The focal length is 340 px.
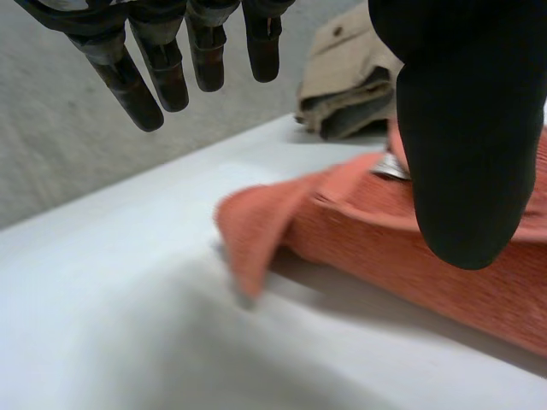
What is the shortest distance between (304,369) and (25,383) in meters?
0.18

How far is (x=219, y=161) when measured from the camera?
0.58 metres

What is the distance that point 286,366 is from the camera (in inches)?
7.00

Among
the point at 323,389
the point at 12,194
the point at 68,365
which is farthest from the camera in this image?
the point at 12,194

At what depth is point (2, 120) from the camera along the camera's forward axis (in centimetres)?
50.1

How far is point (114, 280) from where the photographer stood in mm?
298

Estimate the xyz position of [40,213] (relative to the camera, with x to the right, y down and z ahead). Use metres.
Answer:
(-0.390, 0.009, 0.555)

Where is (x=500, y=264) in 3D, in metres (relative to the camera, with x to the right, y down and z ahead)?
(0.100, 0.025, 0.147)

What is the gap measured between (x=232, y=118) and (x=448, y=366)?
71.7 centimetres

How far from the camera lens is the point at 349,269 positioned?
0.20 metres

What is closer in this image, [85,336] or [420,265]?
[420,265]

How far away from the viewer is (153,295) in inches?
10.37

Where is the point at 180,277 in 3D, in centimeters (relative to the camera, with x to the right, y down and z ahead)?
(-7.8, 5.8, 27.9)

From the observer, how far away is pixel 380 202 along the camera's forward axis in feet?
0.58

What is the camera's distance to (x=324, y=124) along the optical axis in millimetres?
533

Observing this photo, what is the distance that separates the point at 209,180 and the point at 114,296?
0.843 feet

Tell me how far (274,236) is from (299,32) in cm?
82.9

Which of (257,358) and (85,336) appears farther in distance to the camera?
(85,336)

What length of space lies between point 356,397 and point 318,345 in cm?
3.6

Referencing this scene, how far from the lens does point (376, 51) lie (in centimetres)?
43.2

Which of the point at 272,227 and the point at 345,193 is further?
the point at 272,227

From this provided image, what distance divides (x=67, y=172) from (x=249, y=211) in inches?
18.81

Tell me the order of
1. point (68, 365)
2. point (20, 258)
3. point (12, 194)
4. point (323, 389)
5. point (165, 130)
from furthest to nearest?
point (165, 130), point (12, 194), point (20, 258), point (68, 365), point (323, 389)
